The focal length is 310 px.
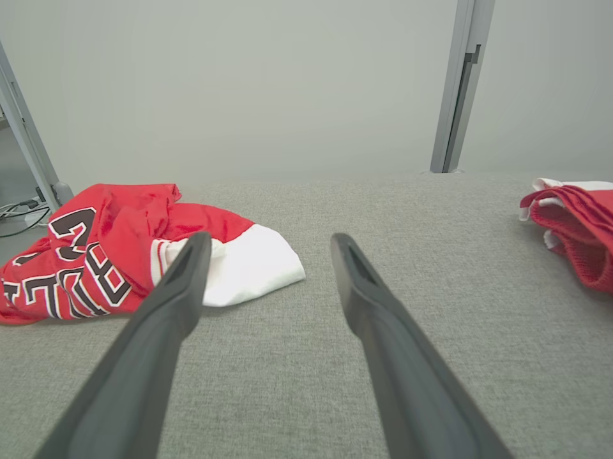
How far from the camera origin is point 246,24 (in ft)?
1.908

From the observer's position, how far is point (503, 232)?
30.1cm

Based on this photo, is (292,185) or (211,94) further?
(211,94)

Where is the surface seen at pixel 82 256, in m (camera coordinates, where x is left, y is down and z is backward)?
(0.189, 0.023, -0.248)

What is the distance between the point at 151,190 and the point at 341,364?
339mm

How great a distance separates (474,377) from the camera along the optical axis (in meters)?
0.190

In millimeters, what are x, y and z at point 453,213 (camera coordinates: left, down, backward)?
(-151, -17, -336)

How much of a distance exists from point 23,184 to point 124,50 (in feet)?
4.088

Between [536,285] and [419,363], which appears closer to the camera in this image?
[419,363]

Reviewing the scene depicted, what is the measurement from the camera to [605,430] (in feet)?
0.543

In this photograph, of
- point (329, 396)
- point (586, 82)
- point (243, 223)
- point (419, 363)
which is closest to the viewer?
point (419, 363)

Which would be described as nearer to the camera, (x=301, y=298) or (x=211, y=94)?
(x=301, y=298)

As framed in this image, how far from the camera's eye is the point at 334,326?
22.0cm

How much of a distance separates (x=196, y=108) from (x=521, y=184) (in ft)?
2.021

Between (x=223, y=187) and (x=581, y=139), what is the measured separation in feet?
2.486

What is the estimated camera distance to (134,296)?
233mm

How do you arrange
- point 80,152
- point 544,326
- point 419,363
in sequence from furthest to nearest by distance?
1. point 80,152
2. point 544,326
3. point 419,363

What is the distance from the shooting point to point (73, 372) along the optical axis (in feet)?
0.650

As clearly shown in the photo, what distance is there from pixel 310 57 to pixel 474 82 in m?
0.331

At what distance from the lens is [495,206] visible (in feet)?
1.129

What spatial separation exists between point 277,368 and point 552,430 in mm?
150

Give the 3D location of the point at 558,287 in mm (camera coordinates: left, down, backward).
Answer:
(-185, 43, -241)

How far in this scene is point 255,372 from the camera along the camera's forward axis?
0.195 metres
